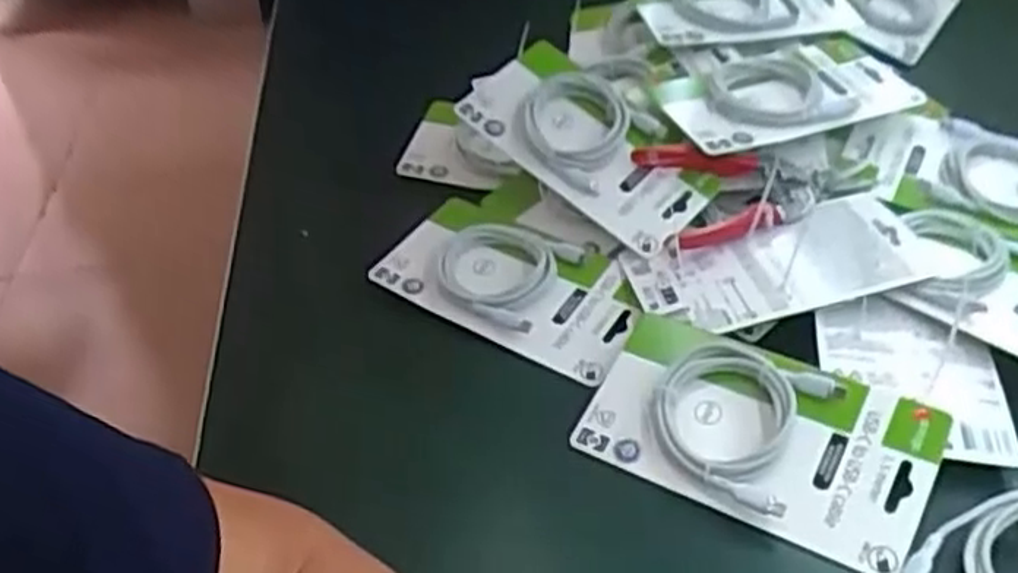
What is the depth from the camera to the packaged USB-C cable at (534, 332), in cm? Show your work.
Edges: (409, 234), (627, 338)
Actual size across the line of sight ≈ 16.1 cm
Size in the image = √((627 - 409)² + (338 - 234)²) = 242 px
Focal length ≈ 950 px
Depth = focal length × actual size / size in the image = 950 × 16.1 / 242 = 63.2 cm
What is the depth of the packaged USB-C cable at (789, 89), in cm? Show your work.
Edges: (666, 115), (891, 68)
Actual size across the line of sight ≈ 16.9 cm
Size in the image = √((891 - 666)² + (115 - 68)²) = 230 px
Depth = focal length × actual size / size in the image = 950 × 16.9 / 230 = 69.8 cm
